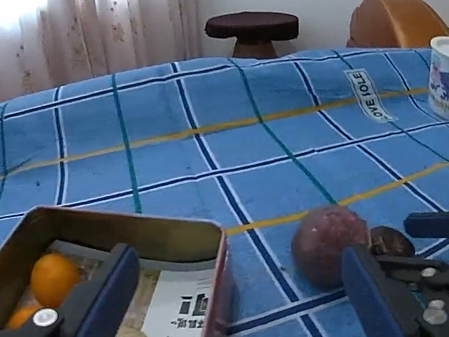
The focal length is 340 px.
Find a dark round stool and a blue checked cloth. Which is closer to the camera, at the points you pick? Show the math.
Dark round stool: at (253, 29), depth ≈ 189.5 cm
Blue checked cloth: at (238, 144), depth ≈ 35.4 cm
Compare the depths: 35.4 < 189.5
Closer to the camera: blue checked cloth
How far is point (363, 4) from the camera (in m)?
1.58
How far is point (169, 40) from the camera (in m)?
2.01
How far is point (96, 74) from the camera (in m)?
1.41
